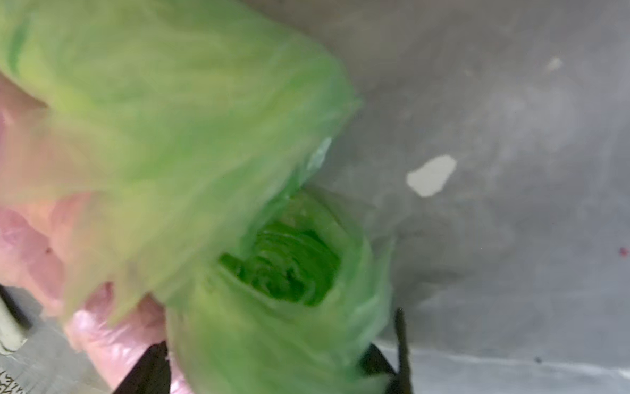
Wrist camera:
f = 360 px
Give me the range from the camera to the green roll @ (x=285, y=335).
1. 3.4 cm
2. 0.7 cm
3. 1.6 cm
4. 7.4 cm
4. 7.4 cm
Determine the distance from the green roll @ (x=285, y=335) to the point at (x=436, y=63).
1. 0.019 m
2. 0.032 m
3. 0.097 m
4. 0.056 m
4. 0.056 m
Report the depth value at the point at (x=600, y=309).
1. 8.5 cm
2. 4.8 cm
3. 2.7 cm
1. 8.5 cm
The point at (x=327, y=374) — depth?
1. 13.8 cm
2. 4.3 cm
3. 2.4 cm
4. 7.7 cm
4. 7.7 cm
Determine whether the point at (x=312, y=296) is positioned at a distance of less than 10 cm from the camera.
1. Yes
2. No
1. Yes
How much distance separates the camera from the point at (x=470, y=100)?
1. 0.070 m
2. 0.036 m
1. 0.070 m
